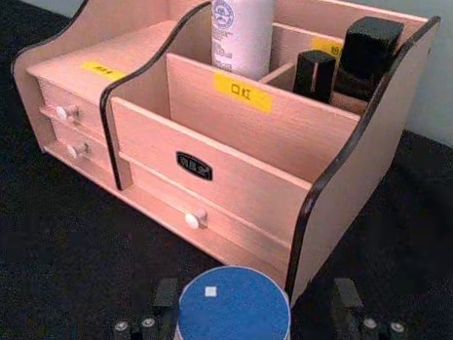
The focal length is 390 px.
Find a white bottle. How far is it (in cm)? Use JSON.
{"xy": [243, 15], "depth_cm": 25.5}
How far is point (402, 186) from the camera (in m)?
0.336
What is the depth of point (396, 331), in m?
0.131
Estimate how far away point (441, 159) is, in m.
0.367
